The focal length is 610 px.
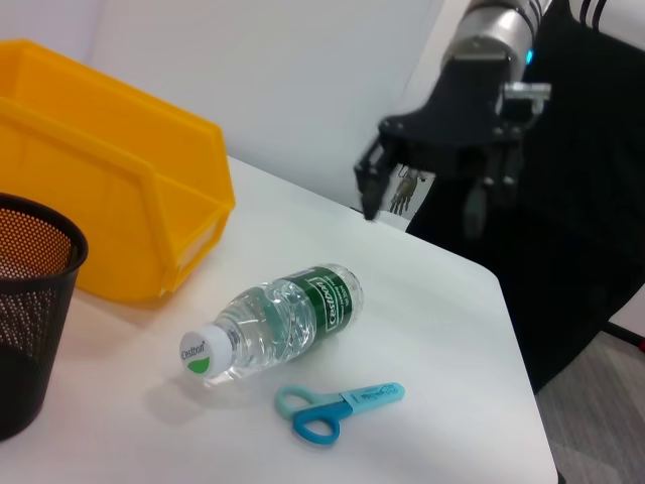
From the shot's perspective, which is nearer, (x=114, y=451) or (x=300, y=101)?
(x=114, y=451)

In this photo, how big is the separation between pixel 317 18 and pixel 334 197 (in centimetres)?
24.1

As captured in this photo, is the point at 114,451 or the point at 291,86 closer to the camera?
the point at 114,451

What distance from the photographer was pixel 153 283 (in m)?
0.430

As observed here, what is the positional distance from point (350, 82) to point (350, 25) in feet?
0.229

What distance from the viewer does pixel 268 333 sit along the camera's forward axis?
42.2cm

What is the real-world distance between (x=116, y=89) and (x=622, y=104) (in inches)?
27.20

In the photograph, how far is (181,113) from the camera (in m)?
0.517

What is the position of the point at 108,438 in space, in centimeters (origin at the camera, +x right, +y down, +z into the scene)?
(-11.6, 10.8, 34.6)

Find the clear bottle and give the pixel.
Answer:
[287, 323]

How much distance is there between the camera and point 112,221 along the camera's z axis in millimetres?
416

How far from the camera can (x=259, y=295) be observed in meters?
0.437

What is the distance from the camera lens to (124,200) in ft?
1.332

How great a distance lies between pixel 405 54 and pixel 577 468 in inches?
63.68

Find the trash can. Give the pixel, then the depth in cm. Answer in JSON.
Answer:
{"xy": [112, 202], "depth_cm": 40.9}

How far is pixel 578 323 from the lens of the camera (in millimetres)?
1017

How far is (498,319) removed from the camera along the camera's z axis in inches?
27.80

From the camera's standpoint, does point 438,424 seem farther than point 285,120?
No

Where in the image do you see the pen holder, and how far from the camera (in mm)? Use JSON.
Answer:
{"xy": [25, 304], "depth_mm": 280}

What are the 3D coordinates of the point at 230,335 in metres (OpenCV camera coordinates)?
(-0.055, 0.059, 0.399)
